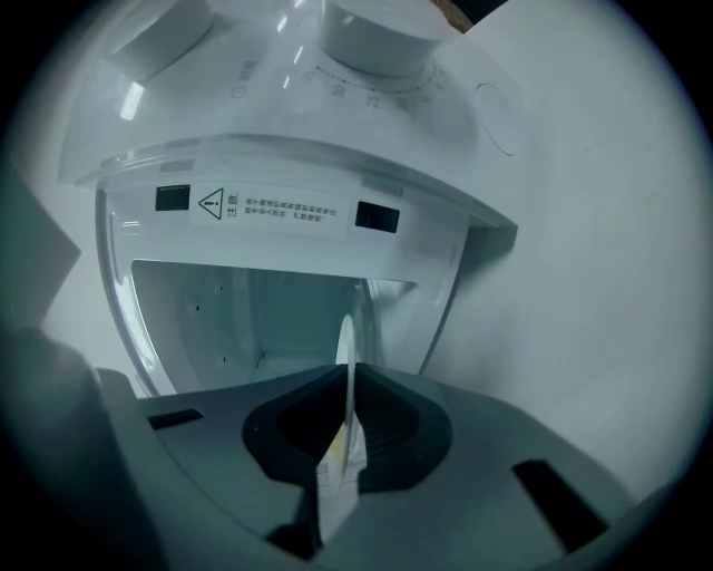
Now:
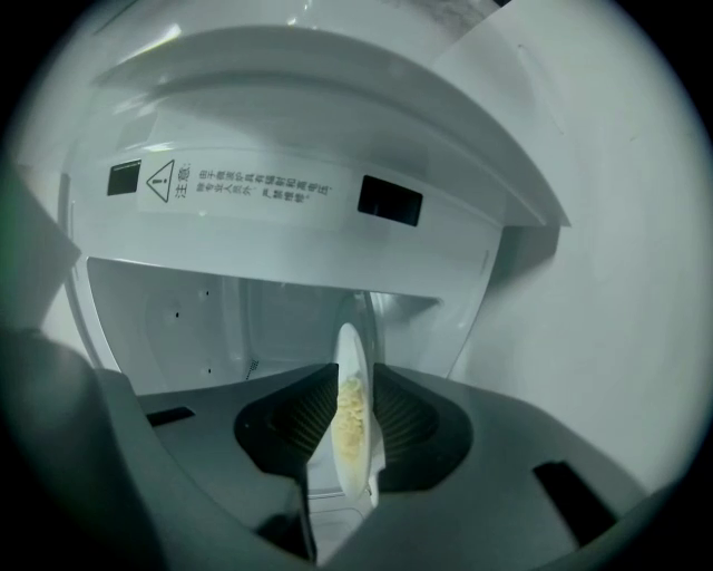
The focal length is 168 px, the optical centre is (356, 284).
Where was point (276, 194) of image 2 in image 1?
[303, 216]
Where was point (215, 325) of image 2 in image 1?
[227, 317]
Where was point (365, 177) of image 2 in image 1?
[360, 202]
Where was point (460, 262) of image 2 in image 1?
[432, 255]
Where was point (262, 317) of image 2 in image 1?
[269, 309]
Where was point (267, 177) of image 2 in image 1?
[296, 205]
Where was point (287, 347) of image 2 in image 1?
[294, 336]
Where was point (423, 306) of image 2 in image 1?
[407, 287]
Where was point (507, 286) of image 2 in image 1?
[475, 272]
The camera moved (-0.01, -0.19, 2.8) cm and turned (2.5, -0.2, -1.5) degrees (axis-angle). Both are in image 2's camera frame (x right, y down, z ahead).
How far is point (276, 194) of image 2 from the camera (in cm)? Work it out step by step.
Match in image 1: (303, 216)
Lens distortion: too large to triangulate
Depth by eye ≈ 4.4 cm
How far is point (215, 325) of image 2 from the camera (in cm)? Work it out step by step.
Match in image 1: (227, 317)
Lens distortion: too large to triangulate
Depth by eye ≈ 22.3 cm
